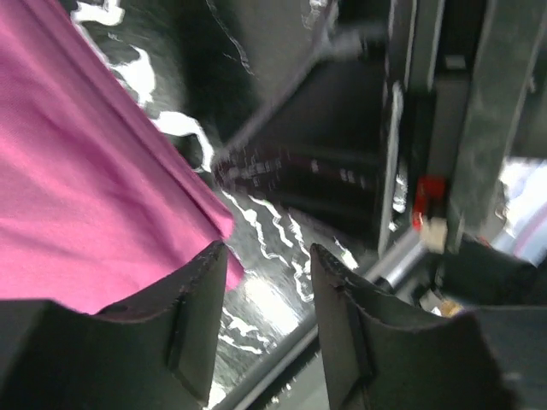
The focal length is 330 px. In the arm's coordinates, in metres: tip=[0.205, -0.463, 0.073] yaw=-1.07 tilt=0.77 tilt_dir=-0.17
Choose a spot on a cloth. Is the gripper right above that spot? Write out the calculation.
Cloth: at (105, 211)
Spot straight below the gripper: (228, 221)
Gap right in the image ≈ -0.060 m
Gap up in the image ≈ 0.011 m
Image right, in the arm's axes = (cos(yaw), sin(yaw)) = (cos(-1.07), sin(-1.07)) = (0.480, -0.877)
Image up, in the arm's axes = (-sin(yaw), cos(yaw)) = (0.877, 0.480)
Move = gap right × image right + gap up × image up = -0.060 × (0.480, -0.877) + 0.011 × (0.877, 0.480) = (-0.019, 0.058) m
New position = tip + move = (0.205, -0.463) + (-0.019, 0.058) = (0.186, -0.405) m
Length of the move = √((-0.019)² + 0.058²) = 0.061 m
Lined up (within 0.02 m)? 0.061 ≥ 0.02, so no
